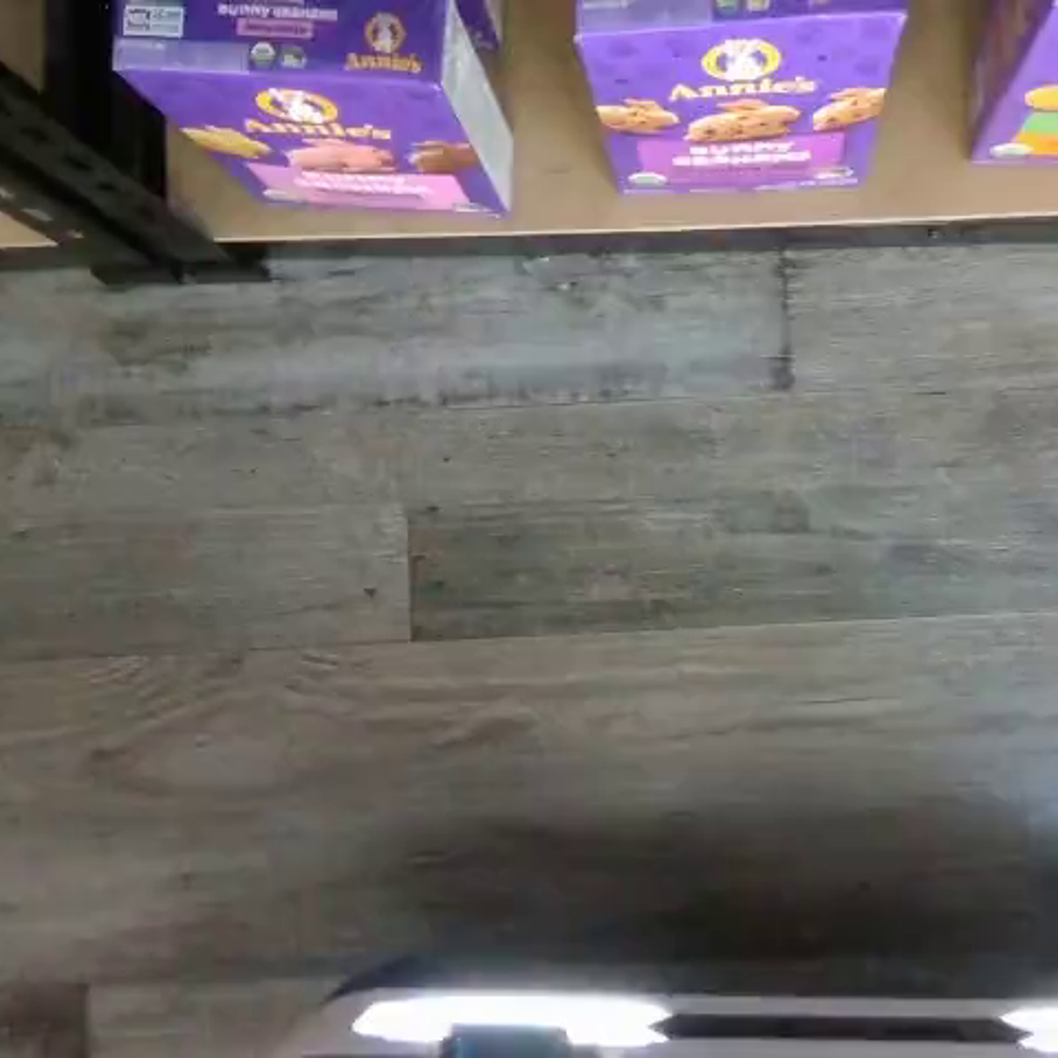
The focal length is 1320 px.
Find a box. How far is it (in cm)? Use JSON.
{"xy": [717, 93], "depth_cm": 61.6}
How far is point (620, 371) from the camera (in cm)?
82.0
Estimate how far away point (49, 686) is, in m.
0.813
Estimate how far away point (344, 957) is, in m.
0.797
